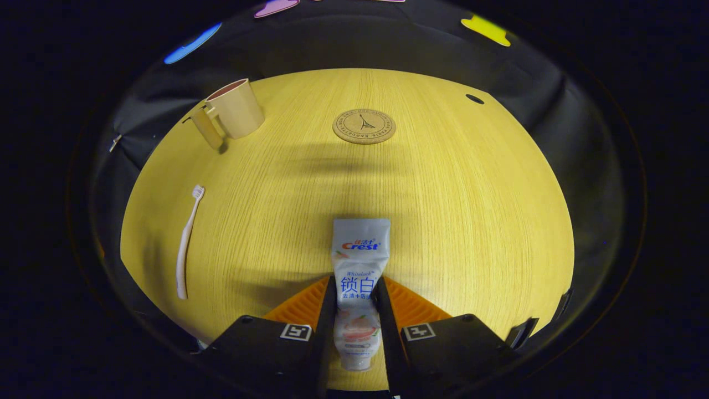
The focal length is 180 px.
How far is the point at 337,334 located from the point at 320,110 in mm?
334

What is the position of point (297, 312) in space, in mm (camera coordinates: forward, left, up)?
(87, 36, -76)

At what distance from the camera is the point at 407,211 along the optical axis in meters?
0.17

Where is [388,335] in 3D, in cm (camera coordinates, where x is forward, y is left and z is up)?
(7.1, -1.8, -8.2)

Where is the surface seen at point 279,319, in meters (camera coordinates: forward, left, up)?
(0.077, 0.045, -0.077)

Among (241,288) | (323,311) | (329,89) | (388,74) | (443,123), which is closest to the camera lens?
(323,311)

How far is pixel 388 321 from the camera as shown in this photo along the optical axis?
0.08m

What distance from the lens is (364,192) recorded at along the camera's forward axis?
185 millimetres

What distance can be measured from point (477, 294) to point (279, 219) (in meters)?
0.23

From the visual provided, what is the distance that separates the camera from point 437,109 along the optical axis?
265 mm

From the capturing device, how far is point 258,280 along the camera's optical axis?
0.467 ft

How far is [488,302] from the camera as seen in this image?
0.12 meters

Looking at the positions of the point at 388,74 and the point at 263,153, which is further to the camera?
the point at 388,74

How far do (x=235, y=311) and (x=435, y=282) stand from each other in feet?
0.68

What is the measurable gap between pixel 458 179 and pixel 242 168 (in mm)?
283

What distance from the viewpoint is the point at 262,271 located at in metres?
0.15

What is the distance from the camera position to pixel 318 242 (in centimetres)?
16.1

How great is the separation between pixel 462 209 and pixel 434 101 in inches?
10.57

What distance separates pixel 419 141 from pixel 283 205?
0.645 ft

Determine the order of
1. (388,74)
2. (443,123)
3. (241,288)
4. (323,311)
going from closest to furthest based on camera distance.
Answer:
(323,311) → (241,288) → (443,123) → (388,74)

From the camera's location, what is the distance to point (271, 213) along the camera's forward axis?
175 mm

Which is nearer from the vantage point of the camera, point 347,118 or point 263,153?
point 263,153
